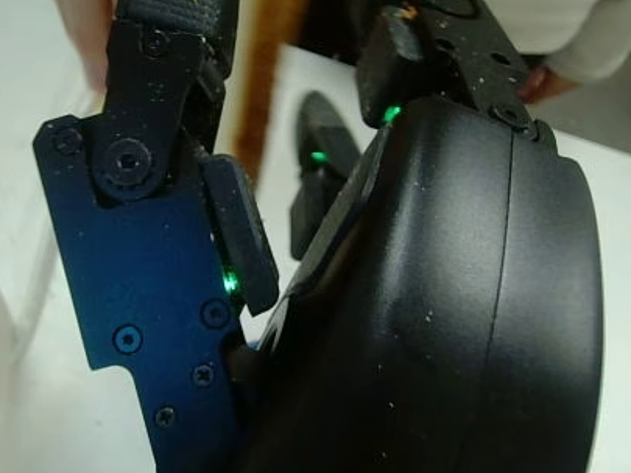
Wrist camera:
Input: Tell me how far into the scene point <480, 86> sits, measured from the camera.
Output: 9.6 cm
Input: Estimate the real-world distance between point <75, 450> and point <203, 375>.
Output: 18.5 cm
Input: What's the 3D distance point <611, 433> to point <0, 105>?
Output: 47.0 cm
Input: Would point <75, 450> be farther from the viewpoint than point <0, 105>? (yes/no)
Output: no
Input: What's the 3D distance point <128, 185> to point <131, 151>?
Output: 0.6 cm
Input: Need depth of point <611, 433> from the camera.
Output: 32.3 cm
